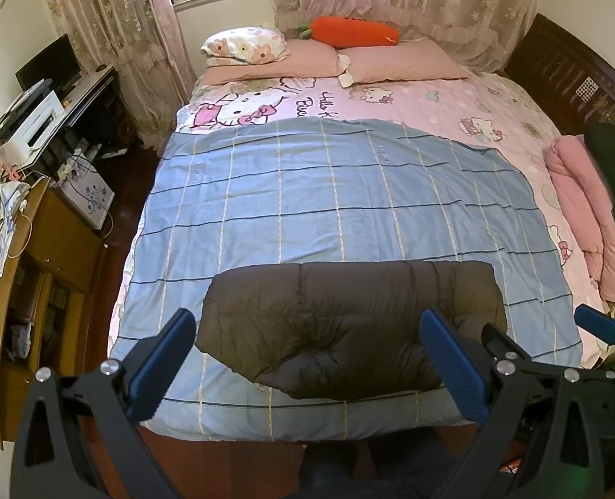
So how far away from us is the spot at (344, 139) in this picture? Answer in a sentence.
Its depth is about 83.3 cm.
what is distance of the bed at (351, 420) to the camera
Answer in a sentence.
The camera is 46.2 cm from the bed at (351, 420).
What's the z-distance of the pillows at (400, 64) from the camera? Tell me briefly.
100.9 cm from the camera.
